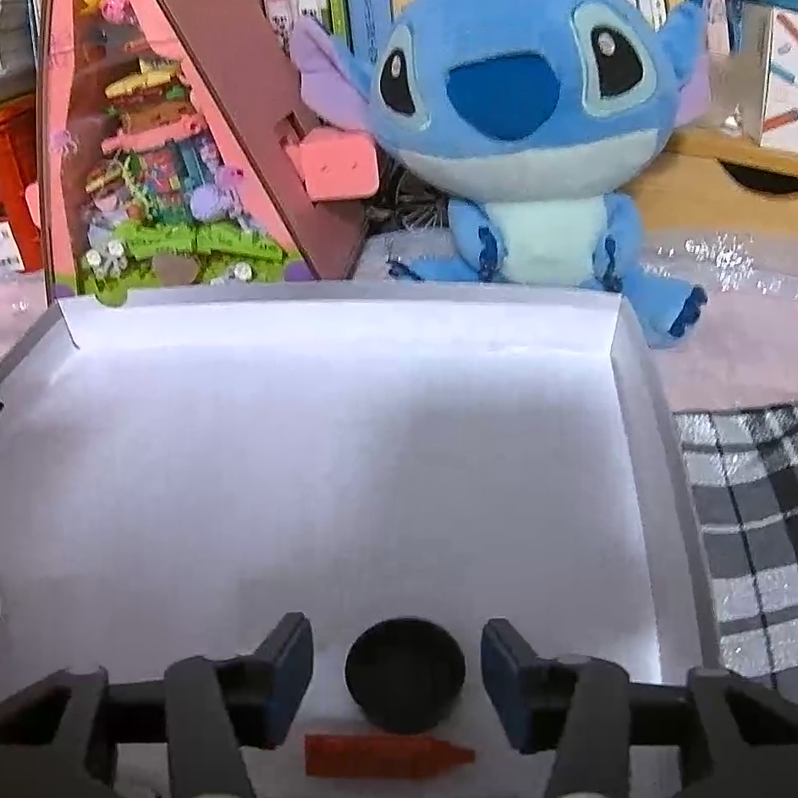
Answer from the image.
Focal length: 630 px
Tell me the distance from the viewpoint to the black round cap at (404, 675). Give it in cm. 17 centimetres
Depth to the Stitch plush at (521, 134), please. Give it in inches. 9 inches
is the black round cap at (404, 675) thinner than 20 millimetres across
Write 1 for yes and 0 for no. 0
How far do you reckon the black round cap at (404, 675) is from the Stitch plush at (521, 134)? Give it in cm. 21 centimetres
